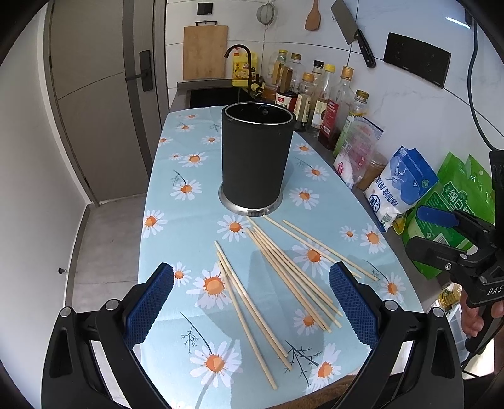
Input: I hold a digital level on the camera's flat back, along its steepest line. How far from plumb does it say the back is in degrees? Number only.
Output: 46
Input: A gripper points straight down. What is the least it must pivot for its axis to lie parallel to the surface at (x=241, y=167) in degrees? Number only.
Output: 0
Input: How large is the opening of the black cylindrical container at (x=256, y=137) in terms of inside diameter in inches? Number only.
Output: 4
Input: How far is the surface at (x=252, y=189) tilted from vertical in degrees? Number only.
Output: 1
